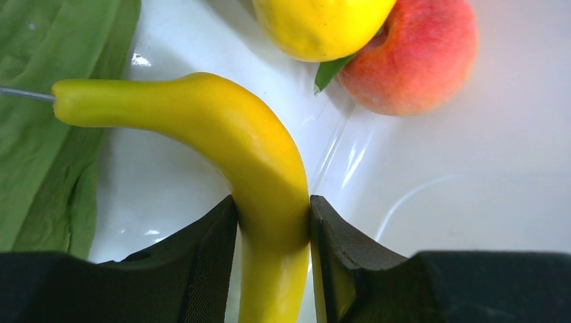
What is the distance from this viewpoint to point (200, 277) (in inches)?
3.12

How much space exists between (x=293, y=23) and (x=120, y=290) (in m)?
0.108

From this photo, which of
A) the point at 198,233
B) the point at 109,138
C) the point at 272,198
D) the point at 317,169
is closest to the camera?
the point at 198,233

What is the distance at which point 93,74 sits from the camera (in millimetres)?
104

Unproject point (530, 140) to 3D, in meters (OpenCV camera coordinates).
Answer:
(0.116, -0.012, 0.138)

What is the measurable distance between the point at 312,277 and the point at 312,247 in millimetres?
83

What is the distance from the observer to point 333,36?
4.75 inches

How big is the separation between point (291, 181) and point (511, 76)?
130 millimetres

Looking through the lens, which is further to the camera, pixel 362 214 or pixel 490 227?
pixel 362 214

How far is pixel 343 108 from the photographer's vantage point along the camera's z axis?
19.3 centimetres

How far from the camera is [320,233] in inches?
3.99

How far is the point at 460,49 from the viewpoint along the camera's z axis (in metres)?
0.132

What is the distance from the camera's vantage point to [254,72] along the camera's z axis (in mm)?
163

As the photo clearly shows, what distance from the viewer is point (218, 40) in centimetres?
15.1

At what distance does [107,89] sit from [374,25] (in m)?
0.105

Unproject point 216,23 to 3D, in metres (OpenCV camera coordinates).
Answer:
(-0.037, -0.073, 0.149)

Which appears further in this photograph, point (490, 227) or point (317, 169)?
point (317, 169)
